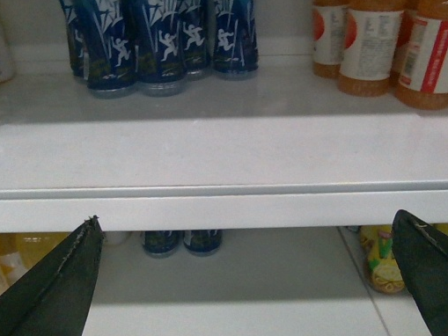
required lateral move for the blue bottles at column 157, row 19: Left
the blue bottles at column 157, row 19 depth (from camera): 42cm
